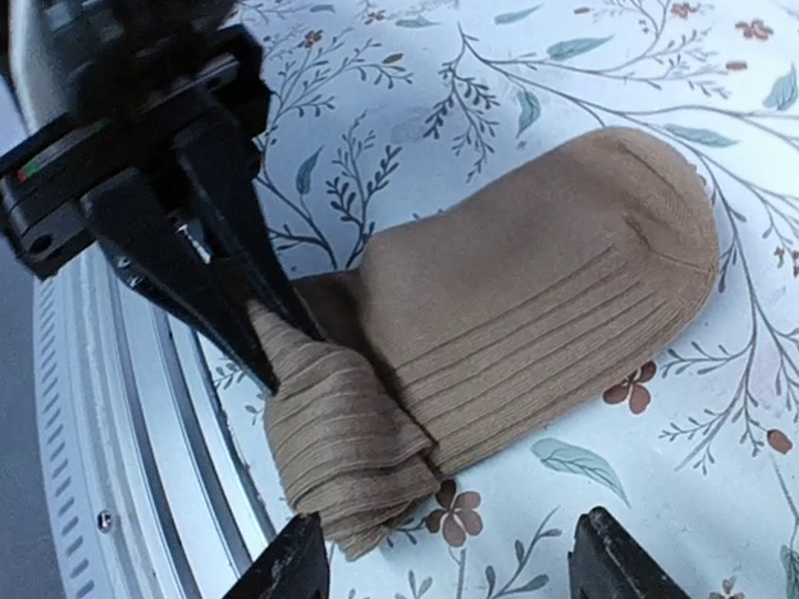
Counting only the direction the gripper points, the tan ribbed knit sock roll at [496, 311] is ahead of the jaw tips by 2.7 inches.
